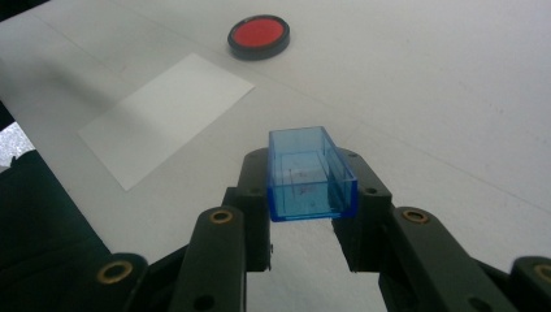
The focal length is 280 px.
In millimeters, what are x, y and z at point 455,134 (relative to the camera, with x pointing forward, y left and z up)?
(215, -138, 16)

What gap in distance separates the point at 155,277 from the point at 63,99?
0.332 metres

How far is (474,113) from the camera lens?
8.79 inches

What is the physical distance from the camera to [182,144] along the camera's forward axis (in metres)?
0.245

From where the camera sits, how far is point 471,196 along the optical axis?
185 mm

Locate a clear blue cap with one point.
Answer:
(311, 174)

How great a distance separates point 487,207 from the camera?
180mm

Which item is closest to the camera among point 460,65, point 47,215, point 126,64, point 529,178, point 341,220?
point 341,220

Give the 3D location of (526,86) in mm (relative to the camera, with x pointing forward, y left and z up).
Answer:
(232, -208, 57)

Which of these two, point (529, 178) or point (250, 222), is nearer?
point (250, 222)

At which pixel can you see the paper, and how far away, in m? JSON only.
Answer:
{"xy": [165, 113], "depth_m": 0.271}

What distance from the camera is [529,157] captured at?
195mm

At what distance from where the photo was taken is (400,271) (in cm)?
6.5

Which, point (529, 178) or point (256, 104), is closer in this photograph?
point (529, 178)

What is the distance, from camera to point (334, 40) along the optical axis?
303 mm

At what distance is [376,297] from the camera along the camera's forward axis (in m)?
0.159

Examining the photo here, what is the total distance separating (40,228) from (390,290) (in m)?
0.260

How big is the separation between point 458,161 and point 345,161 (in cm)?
16.0

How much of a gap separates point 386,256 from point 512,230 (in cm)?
15.1
